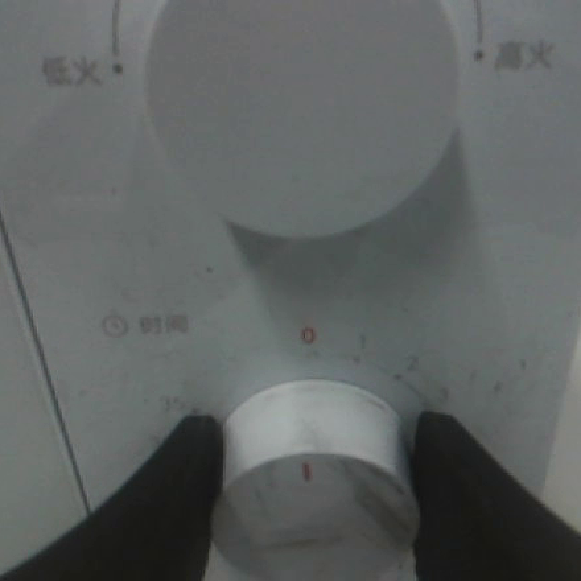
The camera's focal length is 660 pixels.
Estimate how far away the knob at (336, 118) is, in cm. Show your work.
Real span ≈ 3.5 cm
Edge pixels: (149, 118), (453, 118)
Span in pixels = 453 - 149 = 304 px
Distance = focal length · real span / span in pixels = 660 · 3.5 / 304 = 7.6 cm
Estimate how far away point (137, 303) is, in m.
0.109
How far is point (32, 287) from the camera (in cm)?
10.7
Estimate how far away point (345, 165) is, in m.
0.079
